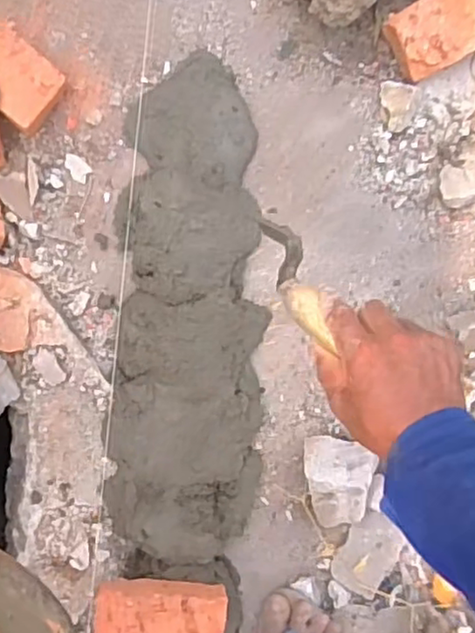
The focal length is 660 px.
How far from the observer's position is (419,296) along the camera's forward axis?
0.908 m

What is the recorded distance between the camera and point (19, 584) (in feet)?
1.474

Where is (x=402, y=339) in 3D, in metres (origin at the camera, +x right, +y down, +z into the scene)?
(0.116, 0.017, 0.476)

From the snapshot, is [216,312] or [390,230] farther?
[390,230]

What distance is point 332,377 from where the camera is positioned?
20.16 inches

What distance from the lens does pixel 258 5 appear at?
879 mm

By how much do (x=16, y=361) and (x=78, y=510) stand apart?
21.3cm

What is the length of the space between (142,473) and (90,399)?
0.385 feet

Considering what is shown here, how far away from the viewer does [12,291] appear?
2.585 ft

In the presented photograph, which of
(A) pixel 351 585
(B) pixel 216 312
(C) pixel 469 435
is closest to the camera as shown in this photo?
(C) pixel 469 435

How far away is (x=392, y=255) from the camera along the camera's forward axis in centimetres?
90.3

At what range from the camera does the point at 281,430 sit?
88.0 centimetres

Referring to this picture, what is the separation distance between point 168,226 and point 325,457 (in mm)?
354

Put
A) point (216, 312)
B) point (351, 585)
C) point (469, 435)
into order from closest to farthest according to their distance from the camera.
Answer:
point (469, 435) < point (216, 312) < point (351, 585)

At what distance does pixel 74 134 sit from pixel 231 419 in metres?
0.414

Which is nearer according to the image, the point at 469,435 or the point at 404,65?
the point at 469,435

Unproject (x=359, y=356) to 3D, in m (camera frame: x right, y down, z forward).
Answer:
(0.086, 0.029, 0.475)

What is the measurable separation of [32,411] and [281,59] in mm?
555

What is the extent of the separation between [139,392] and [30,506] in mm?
207

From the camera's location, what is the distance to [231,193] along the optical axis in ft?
2.739

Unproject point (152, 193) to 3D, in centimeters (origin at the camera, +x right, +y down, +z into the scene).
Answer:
(-10.8, -15.4, 83.9)

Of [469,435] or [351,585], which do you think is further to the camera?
[351,585]

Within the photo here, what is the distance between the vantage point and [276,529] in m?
0.879
